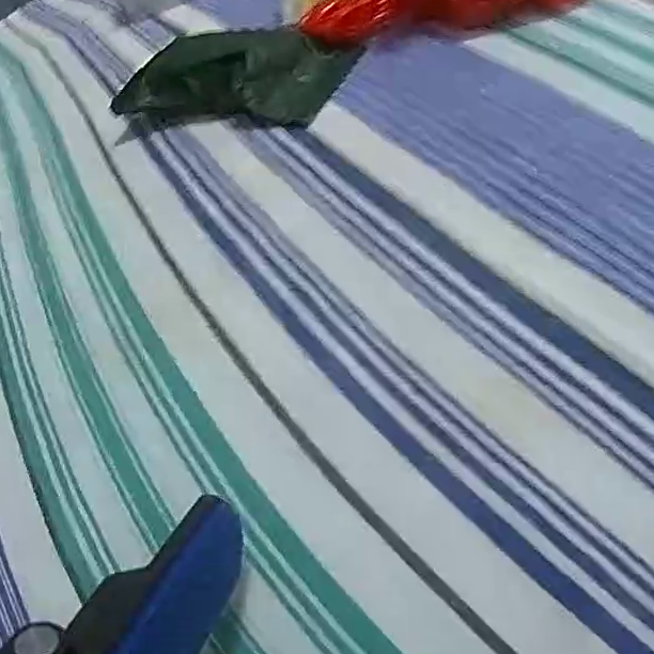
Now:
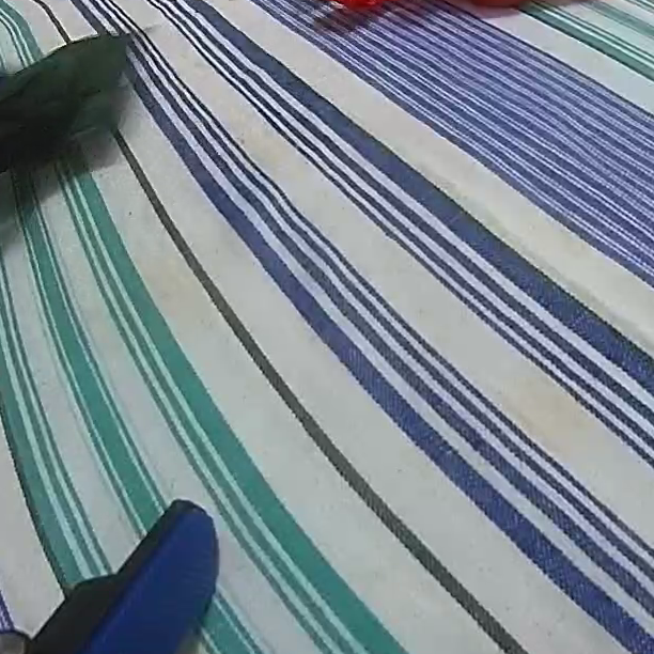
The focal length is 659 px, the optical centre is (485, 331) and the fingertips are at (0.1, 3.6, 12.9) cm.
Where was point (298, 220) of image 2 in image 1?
[285, 247]
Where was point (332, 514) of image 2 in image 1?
[320, 515]
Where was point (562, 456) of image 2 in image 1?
[533, 456]
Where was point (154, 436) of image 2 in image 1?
[158, 451]
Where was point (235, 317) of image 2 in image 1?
[230, 341]
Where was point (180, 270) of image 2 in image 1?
[178, 300]
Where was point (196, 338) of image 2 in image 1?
[194, 361]
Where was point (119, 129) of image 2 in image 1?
[117, 169]
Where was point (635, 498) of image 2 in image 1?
[605, 494]
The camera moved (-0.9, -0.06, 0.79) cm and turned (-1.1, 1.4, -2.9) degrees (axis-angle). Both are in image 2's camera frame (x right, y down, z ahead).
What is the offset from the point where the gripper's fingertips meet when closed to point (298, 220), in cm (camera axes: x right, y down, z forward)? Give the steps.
Match in image 1: (285, 247)
Lens distortion: small
Corrected for the turn = (285, 247) rotated by (1.1, -1.4, 2.9) degrees = (272, 223)
Shift in x = 272 - 298 = -26 px
Pixels from centre = 272 - 485 = -213 px
Depth = (focal length × move right - pixels from centre × move ahead) / shift = (659 × (-0.9) - (-213) × 0.79) / (-26) = (-593.1 - (-168.27)) / (-26) = -424.83 / (-26) = 16.3 cm
Right of the camera ≈ -4.8 cm
Down from the camera ≈ -2.9 cm
From the fingertips = (right, down, depth) - fingertips = (-4.8, -2.9, 16.3) - (0.1, 3.6, 12.9) = (-4.9, -6.5, 3.4) cm
Between the fingers? no
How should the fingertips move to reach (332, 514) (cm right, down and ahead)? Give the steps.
Match in image 1: (320, 515)
Lens distortion: small
Corrected for the turn = (320, 515) rotated by (1.1, -1.4, 2.9) degrees = (295, 494)
Shift in x = 295 - 332 = -37 px
Pixels from centre = 295 - 485 = -190 px
Depth = (focal length × move right - pixels from centre × move ahead) / shift = (659 × (-0.9) - (-190) × 0.79) / (-37) = (-593.1 - (-150.1)) / (-37) = -443 / (-37) = 12.0 cm
Right of the camera ≈ -2.9 cm
Down from the camera ≈ 3.5 cm
From the fingertips = (right, down, depth) - fingertips = (-2.9, 3.5, 12.0) - (0.1, 3.6, 12.9) = (-3.0, -0.1, -0.9) cm
Between the fingers? maybe
